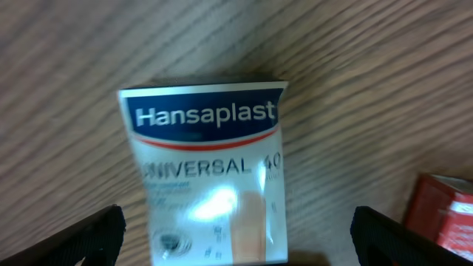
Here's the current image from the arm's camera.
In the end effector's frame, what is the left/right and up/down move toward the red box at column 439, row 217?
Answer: 12.7 centimetres to the right; 3.8 centimetres down
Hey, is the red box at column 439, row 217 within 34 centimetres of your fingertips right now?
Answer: Yep
